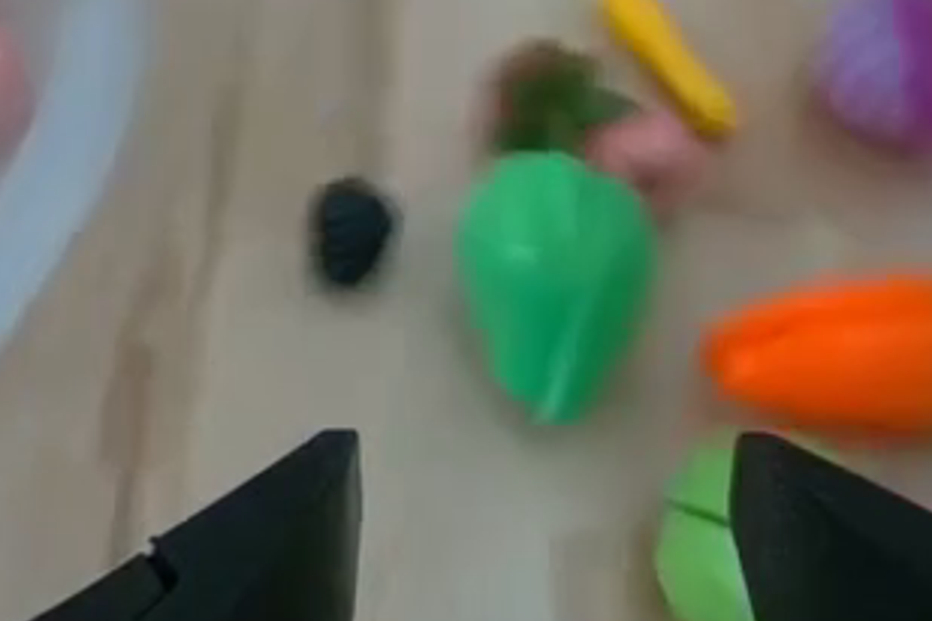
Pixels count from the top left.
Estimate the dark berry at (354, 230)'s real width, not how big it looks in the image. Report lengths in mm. roughly 22 millimeters
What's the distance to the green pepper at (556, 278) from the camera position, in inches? About 8.7 inches.
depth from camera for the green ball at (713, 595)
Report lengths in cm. Approximately 20.2 centimeters.
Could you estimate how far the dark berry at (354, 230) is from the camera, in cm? 24.6 centimeters, roughly.
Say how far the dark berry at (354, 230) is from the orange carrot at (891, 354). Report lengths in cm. About 13.1 centimeters apart.
